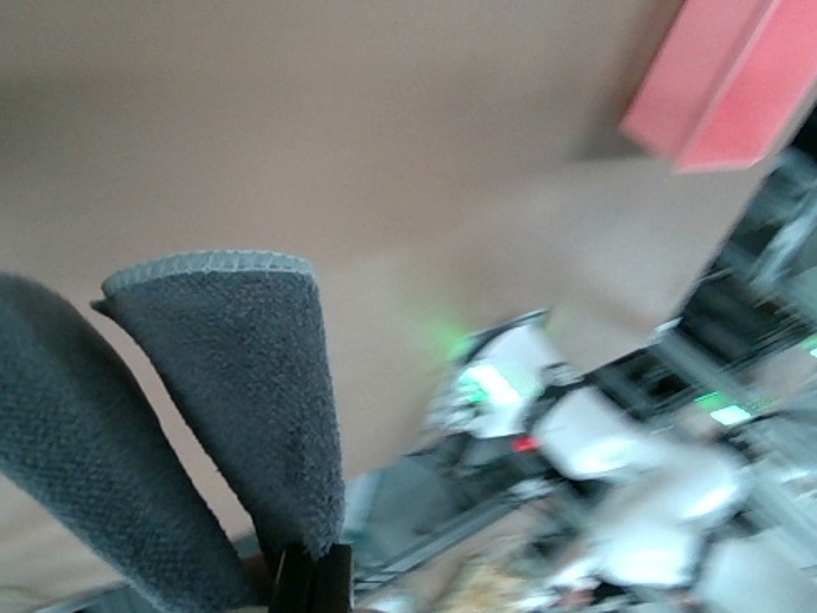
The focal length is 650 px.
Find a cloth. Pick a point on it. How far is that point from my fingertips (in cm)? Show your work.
Where the fingertips would meet: at (317, 580), depth ≈ 16.4 cm
Cloth: at (236, 379), depth ≈ 15.1 cm
Ahead = object depth - fingertip depth = 15.1 - 16.4 = -1.3 cm
Right of the fingertips ≈ -1.8 cm
Down from the fingertips ≈ -5.2 cm
Total distance = √(ahead² + right² + down²) = √((-1.3)² + (-1.8)² + (-5.2)²) = 5.7 cm
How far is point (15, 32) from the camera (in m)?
0.40
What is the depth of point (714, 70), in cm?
74.9
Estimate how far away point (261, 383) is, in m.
0.15
